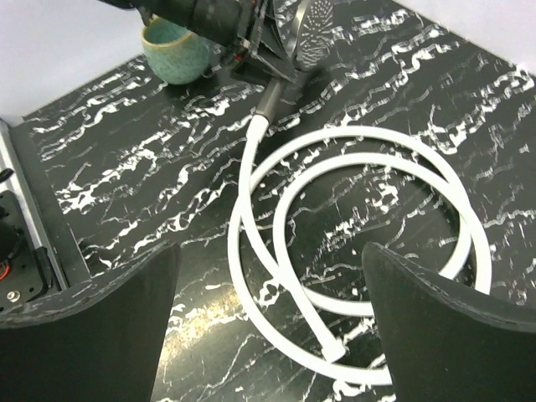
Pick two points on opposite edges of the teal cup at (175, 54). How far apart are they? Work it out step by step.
Real size: about 11.1 cm
Edges: (141, 36), (203, 70)
Size in pixels = sqrt((203 - 141)^2 + (70 - 36)^2) = 71 px
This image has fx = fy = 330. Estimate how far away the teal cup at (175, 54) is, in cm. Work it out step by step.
Distance from the camera = focal length * real size / size in pixels = 330 * 11.1 / 71 = 51.6 cm
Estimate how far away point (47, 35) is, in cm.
56.4
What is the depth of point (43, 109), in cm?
60.1
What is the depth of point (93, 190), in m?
0.498
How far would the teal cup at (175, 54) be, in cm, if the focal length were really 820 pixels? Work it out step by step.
Distance from the camera = focal length * real size / size in pixels = 820 * 11.1 / 71 = 128.2 cm
